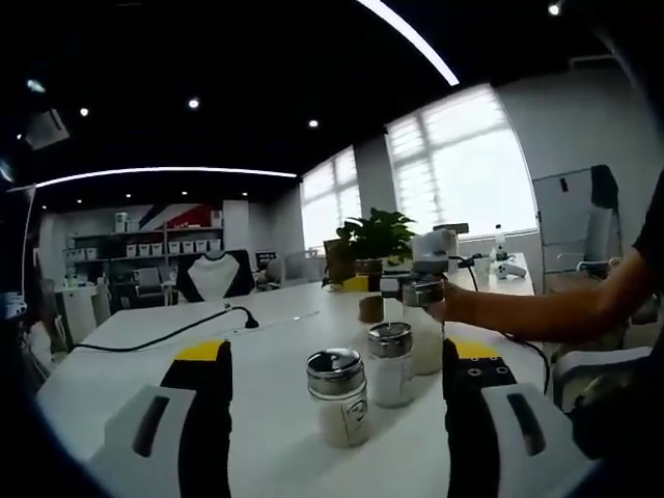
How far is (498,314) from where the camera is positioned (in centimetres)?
26.2

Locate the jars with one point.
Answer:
(339, 396)

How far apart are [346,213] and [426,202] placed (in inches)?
56.94

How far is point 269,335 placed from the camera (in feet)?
1.464

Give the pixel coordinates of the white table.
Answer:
(136, 357)

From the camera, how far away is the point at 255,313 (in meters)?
0.660

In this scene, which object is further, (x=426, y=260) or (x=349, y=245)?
(x=349, y=245)

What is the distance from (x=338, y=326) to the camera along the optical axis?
1.596 ft

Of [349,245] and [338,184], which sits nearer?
[349,245]

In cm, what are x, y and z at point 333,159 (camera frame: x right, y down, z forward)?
(-9.6, -159.3, 372.9)

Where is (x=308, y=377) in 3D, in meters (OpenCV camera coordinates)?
(-0.023, 0.097, 0.141)

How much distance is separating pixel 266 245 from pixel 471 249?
4556mm

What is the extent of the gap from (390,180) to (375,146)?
0.604 metres

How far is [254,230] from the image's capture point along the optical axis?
512.7 cm

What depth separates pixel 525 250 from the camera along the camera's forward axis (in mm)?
1564

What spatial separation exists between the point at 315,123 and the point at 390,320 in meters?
2.757

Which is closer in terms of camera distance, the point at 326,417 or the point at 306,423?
the point at 326,417

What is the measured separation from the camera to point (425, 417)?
0.150 m

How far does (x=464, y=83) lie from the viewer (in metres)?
1.768
